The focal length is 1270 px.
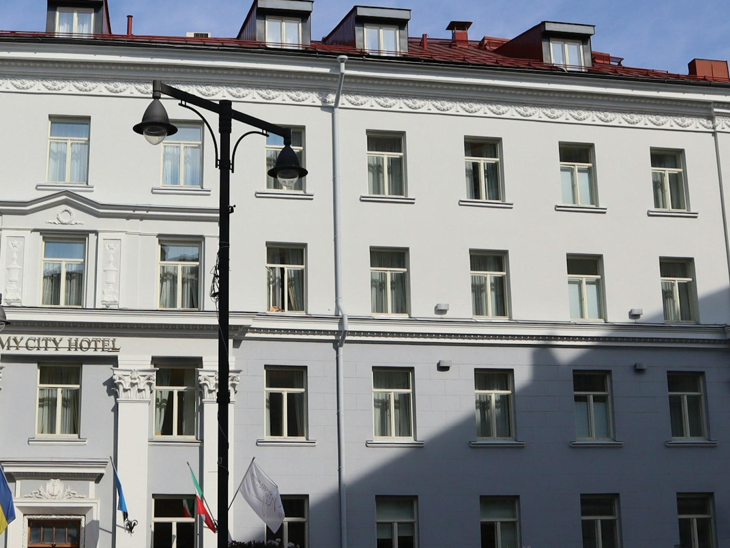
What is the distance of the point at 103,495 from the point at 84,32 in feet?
42.2

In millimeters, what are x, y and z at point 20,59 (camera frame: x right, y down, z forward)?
(-9244, -5724, 33342)

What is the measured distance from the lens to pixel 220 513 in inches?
679

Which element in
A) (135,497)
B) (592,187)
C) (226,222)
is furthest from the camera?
(592,187)

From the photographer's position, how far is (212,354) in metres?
32.7

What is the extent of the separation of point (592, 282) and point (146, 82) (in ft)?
45.5

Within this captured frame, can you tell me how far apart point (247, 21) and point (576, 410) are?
1470 centimetres

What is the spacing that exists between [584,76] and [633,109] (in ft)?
6.23

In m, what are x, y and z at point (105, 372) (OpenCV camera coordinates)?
(-6.57, 2.46, 32.18)

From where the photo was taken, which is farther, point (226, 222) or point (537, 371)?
point (537, 371)

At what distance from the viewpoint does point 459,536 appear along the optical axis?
3395cm

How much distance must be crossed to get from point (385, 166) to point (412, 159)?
79 cm

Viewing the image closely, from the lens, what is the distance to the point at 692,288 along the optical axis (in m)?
37.7

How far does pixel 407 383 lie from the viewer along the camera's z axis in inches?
1370

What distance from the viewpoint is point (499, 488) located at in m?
34.6

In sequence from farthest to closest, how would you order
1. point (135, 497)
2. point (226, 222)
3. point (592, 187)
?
1. point (592, 187)
2. point (135, 497)
3. point (226, 222)

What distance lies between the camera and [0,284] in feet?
105

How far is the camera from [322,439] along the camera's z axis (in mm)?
33479

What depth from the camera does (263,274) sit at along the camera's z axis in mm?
33998

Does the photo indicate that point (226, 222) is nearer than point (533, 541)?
Yes

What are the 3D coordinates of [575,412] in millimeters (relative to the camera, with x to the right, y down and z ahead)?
(5722, 3740, 35654)

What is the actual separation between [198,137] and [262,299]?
15.9 ft
